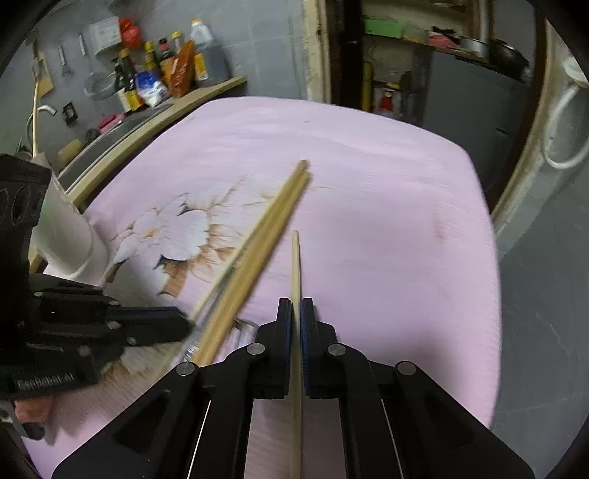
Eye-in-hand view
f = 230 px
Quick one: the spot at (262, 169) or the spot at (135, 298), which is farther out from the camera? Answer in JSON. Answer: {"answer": "spot at (262, 169)"}
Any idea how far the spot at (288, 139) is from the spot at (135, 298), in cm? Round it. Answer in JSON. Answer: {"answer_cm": 22}
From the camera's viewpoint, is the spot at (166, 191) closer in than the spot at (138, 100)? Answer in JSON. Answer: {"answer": true}
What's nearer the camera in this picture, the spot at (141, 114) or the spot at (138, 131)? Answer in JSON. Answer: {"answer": "spot at (138, 131)"}
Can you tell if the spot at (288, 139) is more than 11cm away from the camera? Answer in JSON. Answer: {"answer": true}
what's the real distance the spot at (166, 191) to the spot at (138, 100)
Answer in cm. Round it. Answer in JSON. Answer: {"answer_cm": 66}
